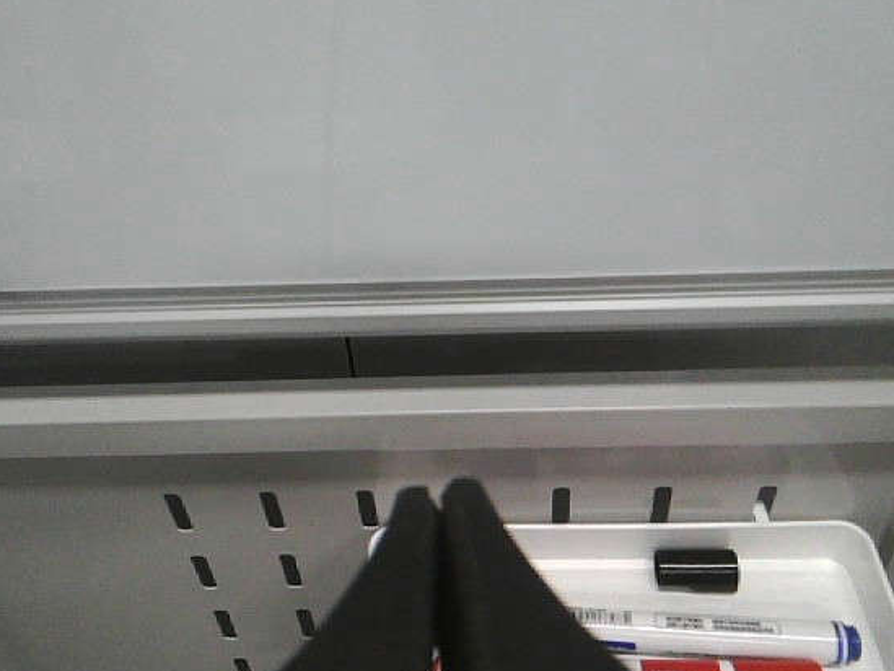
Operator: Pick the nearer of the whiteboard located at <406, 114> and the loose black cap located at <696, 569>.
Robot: whiteboard
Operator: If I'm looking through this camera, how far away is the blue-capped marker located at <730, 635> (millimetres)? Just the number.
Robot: 301
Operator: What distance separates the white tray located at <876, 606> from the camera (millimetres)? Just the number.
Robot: 309
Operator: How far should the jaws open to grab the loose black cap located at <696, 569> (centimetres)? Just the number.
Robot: 1.9
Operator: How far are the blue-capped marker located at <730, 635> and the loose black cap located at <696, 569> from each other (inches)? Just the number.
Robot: 1.2
